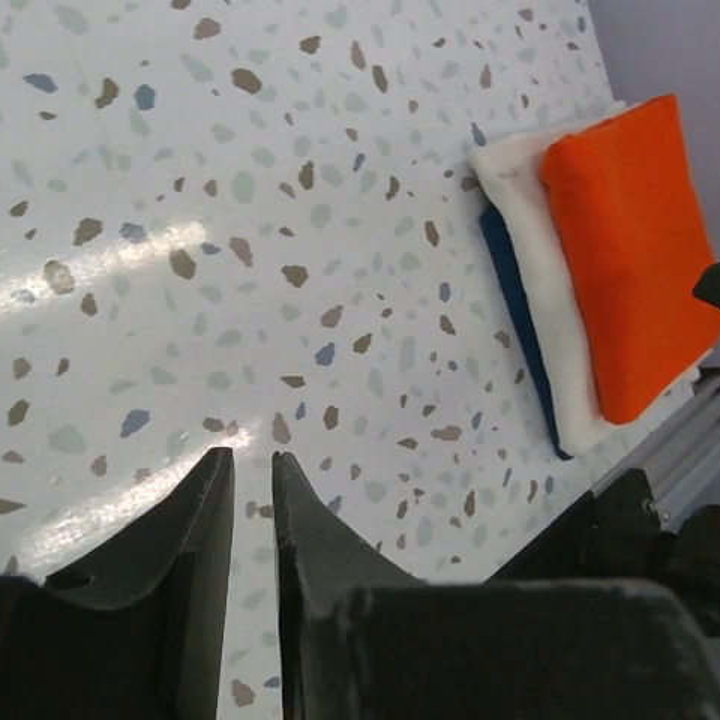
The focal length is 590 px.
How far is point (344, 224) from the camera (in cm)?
40.5
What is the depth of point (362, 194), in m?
0.41
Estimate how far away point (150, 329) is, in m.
0.34
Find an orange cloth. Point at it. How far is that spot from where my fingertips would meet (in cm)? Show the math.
Where the fingertips would meet: pixel (251, 461), depth ≈ 14.8 cm
Orange cloth: pixel (626, 210), depth ≈ 42.4 cm
Ahead = object depth - fingertip depth = 42.4 - 14.8 = 27.6 cm
Right of the fingertips ≈ 25.9 cm
Down from the fingertips ≈ -13.7 cm
Total distance = √(ahead² + right² + down²) = √(27.6² + 25.9² + (-13.7)²) = 40.3 cm
